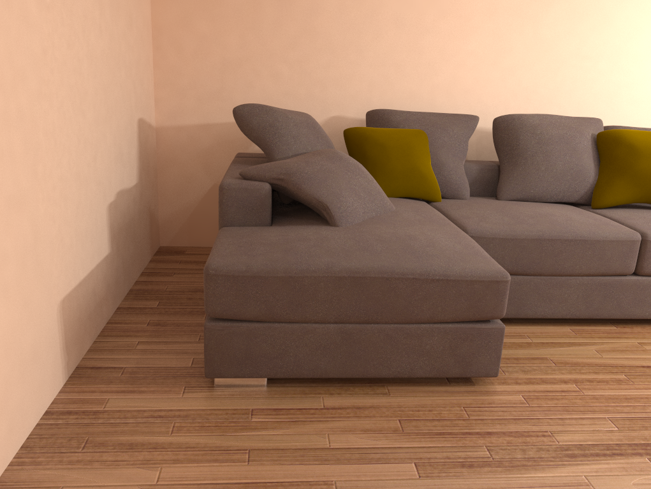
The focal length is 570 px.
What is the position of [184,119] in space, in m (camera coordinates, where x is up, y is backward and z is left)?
(0.90, -4.06, 1.01)

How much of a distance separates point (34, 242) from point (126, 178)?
1.31m

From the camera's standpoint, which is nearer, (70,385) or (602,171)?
(70,385)

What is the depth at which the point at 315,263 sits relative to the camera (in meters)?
2.27

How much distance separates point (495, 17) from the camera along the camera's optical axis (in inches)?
159

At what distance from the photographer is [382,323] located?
7.71 feet

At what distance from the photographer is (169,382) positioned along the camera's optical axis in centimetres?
240

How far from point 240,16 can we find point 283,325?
2518 mm

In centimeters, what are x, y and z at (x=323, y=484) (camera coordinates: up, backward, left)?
(-78, -183, 1)

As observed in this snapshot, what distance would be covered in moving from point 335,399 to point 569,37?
10.8 ft

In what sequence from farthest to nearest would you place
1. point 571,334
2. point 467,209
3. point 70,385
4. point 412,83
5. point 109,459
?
point 412,83, point 467,209, point 571,334, point 70,385, point 109,459

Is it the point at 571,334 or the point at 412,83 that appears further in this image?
the point at 412,83

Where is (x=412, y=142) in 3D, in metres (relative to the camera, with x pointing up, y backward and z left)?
(0.65, -3.61, -0.56)

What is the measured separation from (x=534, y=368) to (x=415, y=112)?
6.47 ft

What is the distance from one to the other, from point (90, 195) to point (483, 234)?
1.96 metres

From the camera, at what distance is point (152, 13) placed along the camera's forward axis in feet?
12.6

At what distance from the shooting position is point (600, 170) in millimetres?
3674

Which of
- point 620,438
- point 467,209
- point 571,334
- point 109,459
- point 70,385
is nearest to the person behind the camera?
point 109,459

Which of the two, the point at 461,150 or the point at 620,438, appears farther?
the point at 461,150

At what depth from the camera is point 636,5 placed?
4106 millimetres

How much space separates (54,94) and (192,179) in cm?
200

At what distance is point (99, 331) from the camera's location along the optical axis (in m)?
2.83

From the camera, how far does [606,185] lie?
141 inches
